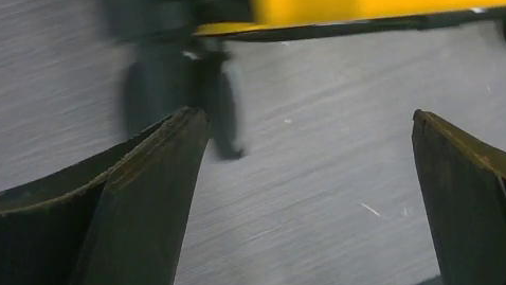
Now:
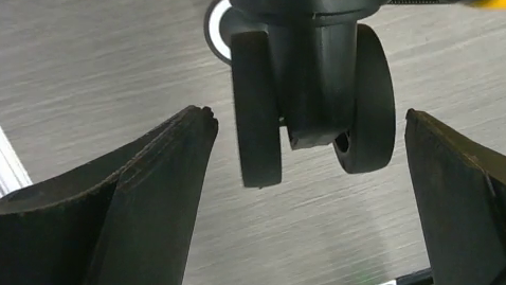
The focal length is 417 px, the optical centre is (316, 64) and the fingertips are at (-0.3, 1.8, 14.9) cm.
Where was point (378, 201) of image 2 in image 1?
[326, 231]
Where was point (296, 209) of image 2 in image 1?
[249, 243]
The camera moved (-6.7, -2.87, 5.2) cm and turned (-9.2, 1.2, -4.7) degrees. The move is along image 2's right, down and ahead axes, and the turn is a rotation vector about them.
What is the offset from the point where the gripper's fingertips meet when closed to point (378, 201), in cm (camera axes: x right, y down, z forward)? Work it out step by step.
Same point in image 1: (326, 231)
Lens distortion: small
Corrected for the turn = (326, 231) rotated by (9.2, -1.2, 4.7) degrees = (307, 157)
Disparity in x = 307 - 378 = -71 px
Pixels from centre = 307 - 316 = -9 px
Depth = (focal length * move right - pixels from centre * move ahead) / disparity = (417 * (-6.7) - (-9) * 5.2) / (-71) = (-2793.9 - (-46.8)) / (-71) = -2747.1 / (-71) = 38.7 cm
Right of the camera = (x - centre x) * depth / focal length = (378 - 316) * 38.7 / 417 = 5.8 cm
Down from the camera = (y - centre y) * depth / focal length = (201 - 64) * 38.7 / 417 = 12.7 cm
From the fingertips = (right, down, depth) - fingertips = (5.8, 12.7, 38.7) - (-0.3, 1.8, 14.9) = (6.1, 10.9, 23.8) cm
Between the fingers? no
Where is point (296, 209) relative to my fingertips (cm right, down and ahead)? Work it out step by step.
Same point in image 1: (249, 243)
Lens distortion: small
Corrected for the turn = (249, 243) rotated by (9.2, -1.2, 4.7) degrees = (233, 163)
Disparity in x = 233 - 296 = -63 px
Pixels from centre = 233 - 316 = -83 px
Depth = (focal length * move right - pixels from centre * move ahead) / disparity = (417 * (-6.7) - (-83) * 5.2) / (-63) = (-2793.9 - (-431.6)) / (-63) = -2362.3 / (-63) = 37.5 cm
Right of the camera = (x - centre x) * depth / focal length = (296 - 316) * 37.5 / 417 = -1.8 cm
Down from the camera = (y - centre y) * depth / focal length = (209 - 64) * 37.5 / 417 = 13.0 cm
From the fingertips = (right, down, depth) - fingertips = (-1.8, 13.0, 37.5) - (-0.3, 1.8, 14.9) = (-1.5, 11.2, 22.6) cm
Between the fingers? no
